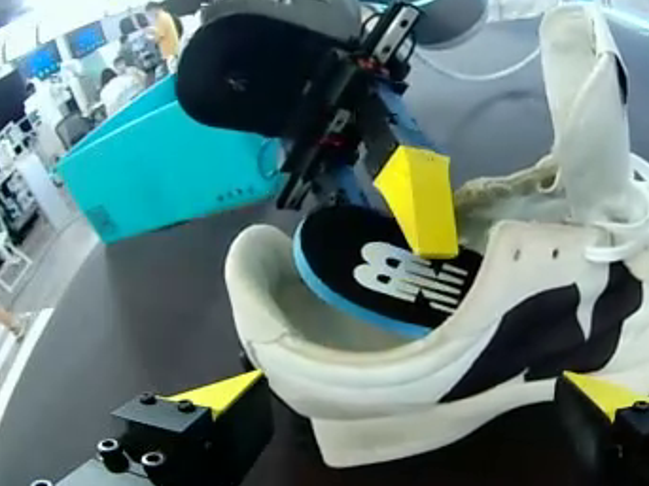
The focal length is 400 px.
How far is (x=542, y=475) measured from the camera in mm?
143

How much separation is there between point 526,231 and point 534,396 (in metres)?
0.077

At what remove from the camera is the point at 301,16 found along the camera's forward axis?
0.594 feet

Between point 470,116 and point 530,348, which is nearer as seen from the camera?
point 530,348

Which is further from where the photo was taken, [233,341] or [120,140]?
[120,140]

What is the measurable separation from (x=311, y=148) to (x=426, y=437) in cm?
15.3

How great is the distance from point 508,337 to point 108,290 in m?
0.441

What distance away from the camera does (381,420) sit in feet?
0.552

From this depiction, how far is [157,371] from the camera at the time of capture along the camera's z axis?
11.62 inches

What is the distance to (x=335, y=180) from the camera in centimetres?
20.8

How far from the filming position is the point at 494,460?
0.159m

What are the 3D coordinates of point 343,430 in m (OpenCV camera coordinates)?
(0.005, 0.089, 0.176)

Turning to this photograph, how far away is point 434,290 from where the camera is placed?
14.1 cm

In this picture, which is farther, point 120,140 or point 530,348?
point 120,140

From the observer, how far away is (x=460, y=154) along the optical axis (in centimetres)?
37.8

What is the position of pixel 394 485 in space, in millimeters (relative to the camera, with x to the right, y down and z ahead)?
(28, 120, 171)

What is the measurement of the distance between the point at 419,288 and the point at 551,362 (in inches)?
2.52

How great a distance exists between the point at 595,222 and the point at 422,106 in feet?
1.364

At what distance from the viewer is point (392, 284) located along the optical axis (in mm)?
139

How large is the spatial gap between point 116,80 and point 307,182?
531.8 cm

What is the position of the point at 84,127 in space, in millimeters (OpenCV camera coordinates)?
(-3305, -1437, 4506)

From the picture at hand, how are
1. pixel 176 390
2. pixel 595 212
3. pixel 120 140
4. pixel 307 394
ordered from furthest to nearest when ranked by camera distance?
pixel 120 140
pixel 176 390
pixel 307 394
pixel 595 212

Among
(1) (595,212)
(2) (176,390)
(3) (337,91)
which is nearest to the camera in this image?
(1) (595,212)
